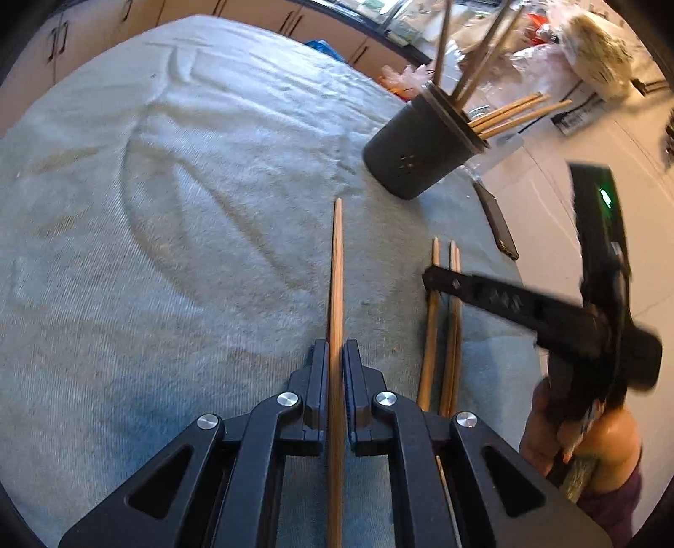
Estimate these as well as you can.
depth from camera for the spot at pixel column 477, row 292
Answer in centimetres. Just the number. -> 11.8
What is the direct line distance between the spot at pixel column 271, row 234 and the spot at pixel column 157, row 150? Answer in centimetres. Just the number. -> 9.5
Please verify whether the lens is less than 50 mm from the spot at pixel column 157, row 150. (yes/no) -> no
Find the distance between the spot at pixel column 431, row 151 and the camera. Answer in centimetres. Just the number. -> 18.7
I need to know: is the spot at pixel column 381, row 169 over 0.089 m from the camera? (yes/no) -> yes
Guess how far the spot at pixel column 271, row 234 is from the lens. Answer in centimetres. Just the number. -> 14.1
